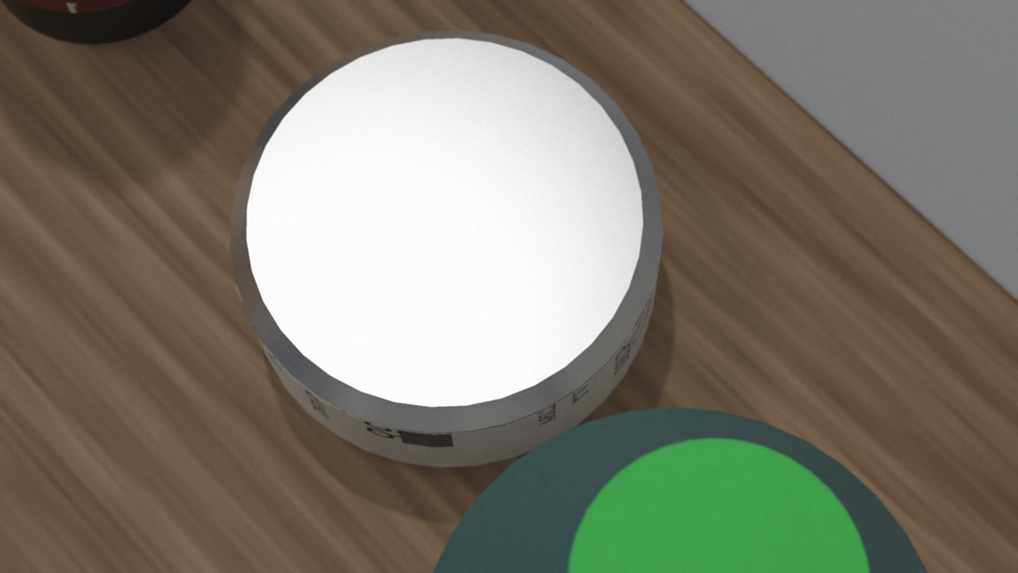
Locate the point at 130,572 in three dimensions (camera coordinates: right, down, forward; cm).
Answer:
(-7.6, 5.8, 36.6)

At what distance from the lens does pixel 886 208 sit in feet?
1.277

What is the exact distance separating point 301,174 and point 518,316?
0.052 m

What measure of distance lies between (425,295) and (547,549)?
0.458 ft

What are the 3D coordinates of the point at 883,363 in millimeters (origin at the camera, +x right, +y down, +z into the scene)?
(78, 16, 377)

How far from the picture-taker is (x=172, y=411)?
1.238 ft

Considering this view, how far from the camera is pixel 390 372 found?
1.124ft

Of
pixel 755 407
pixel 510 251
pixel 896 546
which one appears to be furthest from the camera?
pixel 755 407

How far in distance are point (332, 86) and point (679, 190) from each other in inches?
3.14

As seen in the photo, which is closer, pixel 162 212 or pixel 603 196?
pixel 603 196

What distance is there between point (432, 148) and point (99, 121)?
0.285ft

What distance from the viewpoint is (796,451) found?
235mm

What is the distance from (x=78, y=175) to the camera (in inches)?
15.60

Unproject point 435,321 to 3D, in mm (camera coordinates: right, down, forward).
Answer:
(-14, 7, 346)

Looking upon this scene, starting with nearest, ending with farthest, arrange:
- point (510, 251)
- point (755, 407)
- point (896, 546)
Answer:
point (896, 546)
point (510, 251)
point (755, 407)

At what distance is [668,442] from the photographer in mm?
227

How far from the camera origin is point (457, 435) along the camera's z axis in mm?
344

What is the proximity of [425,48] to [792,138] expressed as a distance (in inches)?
3.36

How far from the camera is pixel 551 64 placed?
0.364 m

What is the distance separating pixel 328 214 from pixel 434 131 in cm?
2.7

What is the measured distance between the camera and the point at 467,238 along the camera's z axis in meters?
0.351

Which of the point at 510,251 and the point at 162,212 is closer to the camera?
the point at 510,251
